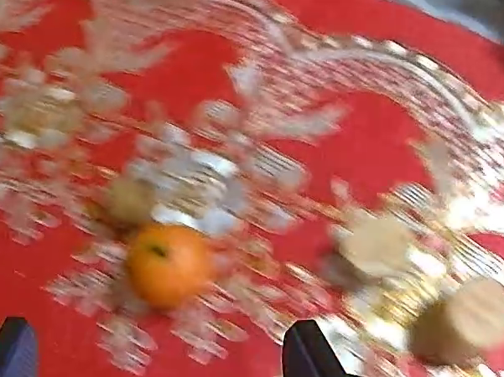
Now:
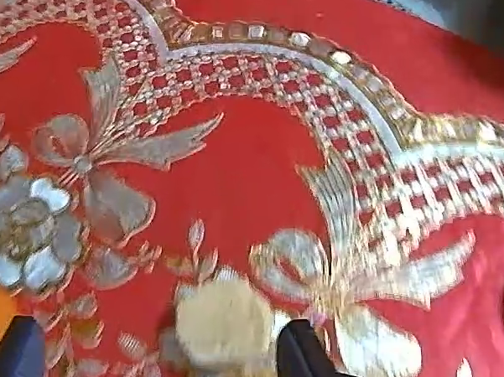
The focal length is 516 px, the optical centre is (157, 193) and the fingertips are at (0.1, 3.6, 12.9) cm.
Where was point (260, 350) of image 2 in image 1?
[409, 267]
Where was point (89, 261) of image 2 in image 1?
[256, 212]
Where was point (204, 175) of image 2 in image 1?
[339, 146]
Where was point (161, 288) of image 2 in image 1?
[318, 229]
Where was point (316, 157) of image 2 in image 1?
[420, 134]
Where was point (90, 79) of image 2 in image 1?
[232, 73]
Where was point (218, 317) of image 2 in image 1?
[379, 243]
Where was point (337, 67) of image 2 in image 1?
[425, 70]
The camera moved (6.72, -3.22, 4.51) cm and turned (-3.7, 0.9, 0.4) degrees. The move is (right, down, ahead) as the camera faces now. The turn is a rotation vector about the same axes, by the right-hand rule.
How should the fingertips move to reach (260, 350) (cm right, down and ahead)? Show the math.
In image 1: (409, 267)
Lens distortion: too large to triangulate
Estimated depth ≈ 14.5 cm
Right of the camera ≈ 3.0 cm
Down from the camera ≈ 4.6 cm
Offset = (right, down, depth) - fingertips = (3.0, 4.6, 14.5) - (0.1, 3.6, 12.9) = (2.9, 1.0, 1.6) cm
Would the fingertips close on that exact spot? maybe
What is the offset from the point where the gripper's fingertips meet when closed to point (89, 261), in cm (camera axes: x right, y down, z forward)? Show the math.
In image 1: (256, 212)
Lens distortion: small
Corrected for the turn = (256, 212) rotated by (3.7, -0.9, -0.4) degrees = (248, 178)
Shift in x = 248 - 89 = 159 px
Pixels from centre = 248 - 157 = 91 px
Depth = (focal length * move right - pixels from centre * move ahead) / shift = (516 * 6.72 - 91 * 4.51) / 159 = (3467.52 - 410.41) / 159 = 3057.11 / 159 = 19.2 cm
Right of the camera = (x - centre x) * depth / focal length = (89 - 157) * 19.2 / 516 = -2.5 cm
Down from the camera = (y - centre y) * depth / focal length = (261 - 193) * 19.2 / 516 = 2.5 cm
Offset = (right, down, depth) - fingertips = (-2.5, 2.5, 19.2) - (0.1, 3.6, 12.9) = (-2.6, -1.1, 6.3) cm
Would the fingertips close on that exact spot? no
